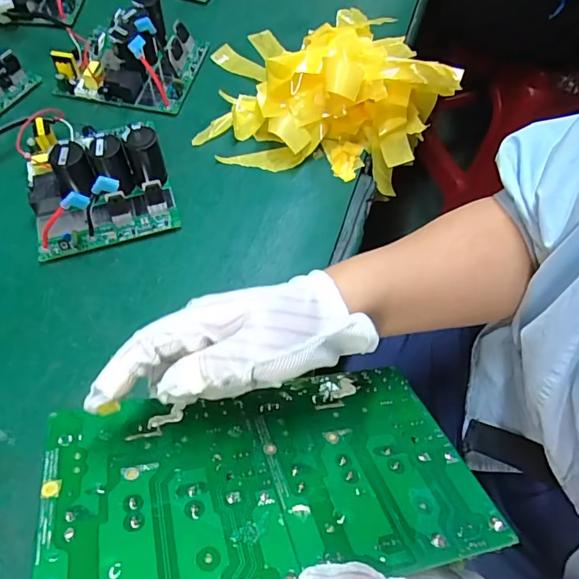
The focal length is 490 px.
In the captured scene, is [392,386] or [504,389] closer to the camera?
[392,386]

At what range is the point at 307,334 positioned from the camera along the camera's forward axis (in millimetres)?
264

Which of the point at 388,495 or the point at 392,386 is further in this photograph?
the point at 392,386

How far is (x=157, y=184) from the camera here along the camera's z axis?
1.345 ft

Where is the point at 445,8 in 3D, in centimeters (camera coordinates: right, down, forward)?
(25.8, -46.8, 80.0)

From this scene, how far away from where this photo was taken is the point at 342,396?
0.35m

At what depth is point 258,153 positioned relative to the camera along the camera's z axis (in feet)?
1.56

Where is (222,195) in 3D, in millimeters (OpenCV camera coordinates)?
(-62, -87, 447)

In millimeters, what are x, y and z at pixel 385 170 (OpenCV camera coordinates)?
(94, -118, 478)

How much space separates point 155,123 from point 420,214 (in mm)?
930

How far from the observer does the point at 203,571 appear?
0.786 feet

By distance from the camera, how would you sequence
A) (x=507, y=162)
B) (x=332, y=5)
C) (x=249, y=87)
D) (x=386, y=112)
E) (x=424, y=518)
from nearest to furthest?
(x=424, y=518), (x=507, y=162), (x=386, y=112), (x=249, y=87), (x=332, y=5)

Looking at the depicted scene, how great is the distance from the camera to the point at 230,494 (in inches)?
10.70

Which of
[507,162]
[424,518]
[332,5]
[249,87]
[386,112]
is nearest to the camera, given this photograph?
[424,518]

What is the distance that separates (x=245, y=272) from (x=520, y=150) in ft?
0.74

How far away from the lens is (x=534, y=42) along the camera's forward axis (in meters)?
0.84

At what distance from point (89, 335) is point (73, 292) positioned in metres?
0.04

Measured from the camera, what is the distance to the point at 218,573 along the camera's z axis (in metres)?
0.24

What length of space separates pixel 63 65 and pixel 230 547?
0.47 metres

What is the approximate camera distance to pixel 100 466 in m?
0.28

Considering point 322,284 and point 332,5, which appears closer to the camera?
point 322,284

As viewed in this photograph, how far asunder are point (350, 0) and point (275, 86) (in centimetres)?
30.3

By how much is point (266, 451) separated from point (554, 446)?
0.19 metres
